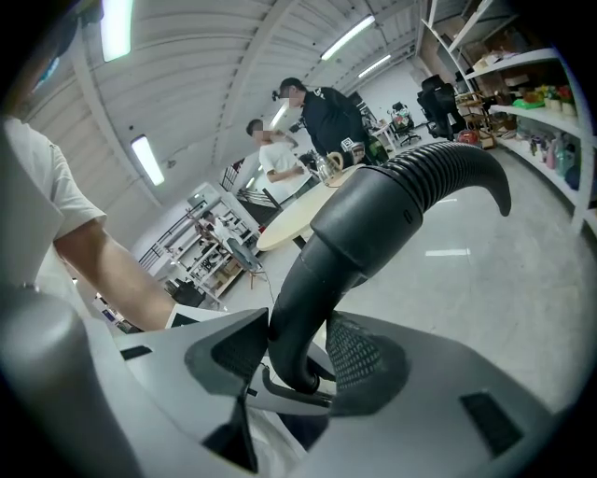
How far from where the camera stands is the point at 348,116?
756mm

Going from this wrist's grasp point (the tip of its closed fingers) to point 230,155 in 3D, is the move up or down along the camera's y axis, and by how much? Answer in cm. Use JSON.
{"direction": "up", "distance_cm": 258.6}

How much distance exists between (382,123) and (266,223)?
19.978 ft

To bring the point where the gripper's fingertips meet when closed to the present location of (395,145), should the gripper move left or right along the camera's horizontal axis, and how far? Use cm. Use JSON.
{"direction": "right", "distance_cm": 306.2}

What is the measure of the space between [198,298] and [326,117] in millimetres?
3568

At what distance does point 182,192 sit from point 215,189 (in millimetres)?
909

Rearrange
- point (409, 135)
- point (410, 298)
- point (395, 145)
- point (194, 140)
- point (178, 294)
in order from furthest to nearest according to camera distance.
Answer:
point (395, 145) > point (409, 135) > point (178, 294) > point (194, 140) > point (410, 298)

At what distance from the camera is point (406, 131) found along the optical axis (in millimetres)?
2729

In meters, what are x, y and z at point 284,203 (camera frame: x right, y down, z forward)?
(-0.551, -1.805, 6.859)

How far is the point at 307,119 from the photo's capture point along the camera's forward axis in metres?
0.964

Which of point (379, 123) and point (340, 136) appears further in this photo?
point (379, 123)

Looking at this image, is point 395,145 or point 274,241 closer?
point 274,241

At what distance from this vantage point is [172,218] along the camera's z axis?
3.337 metres

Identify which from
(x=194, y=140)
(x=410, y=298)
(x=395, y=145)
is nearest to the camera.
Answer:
(x=410, y=298)

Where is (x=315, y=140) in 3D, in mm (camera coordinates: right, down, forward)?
(177, -899, 1112)

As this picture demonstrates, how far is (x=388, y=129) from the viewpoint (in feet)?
10.312

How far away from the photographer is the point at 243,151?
4.031m

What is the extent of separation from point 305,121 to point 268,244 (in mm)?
1097

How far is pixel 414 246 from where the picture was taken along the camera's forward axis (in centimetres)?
94.8

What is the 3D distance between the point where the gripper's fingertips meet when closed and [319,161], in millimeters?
1054

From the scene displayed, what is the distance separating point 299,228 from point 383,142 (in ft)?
15.674

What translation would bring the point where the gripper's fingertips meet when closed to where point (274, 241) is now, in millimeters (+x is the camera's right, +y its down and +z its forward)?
(-107, -48, 640)

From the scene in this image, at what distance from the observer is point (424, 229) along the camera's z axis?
38.73 inches

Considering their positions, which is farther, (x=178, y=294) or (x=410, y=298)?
(x=178, y=294)

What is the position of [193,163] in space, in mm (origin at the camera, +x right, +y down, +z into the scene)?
(-2352, -1760, 2598)

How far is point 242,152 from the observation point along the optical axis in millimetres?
4031

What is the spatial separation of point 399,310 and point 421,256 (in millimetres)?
450
